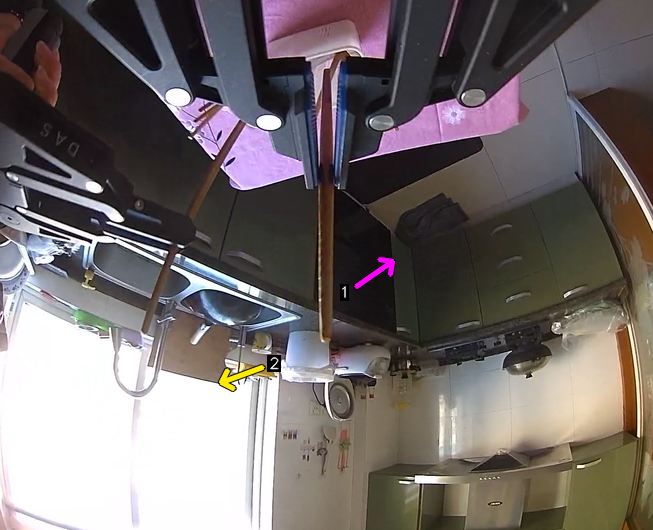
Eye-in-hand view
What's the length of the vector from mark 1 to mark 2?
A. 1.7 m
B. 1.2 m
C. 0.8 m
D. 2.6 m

B

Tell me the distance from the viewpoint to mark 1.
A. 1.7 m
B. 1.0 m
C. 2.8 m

A

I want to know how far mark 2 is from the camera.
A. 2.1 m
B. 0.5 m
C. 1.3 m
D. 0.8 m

C

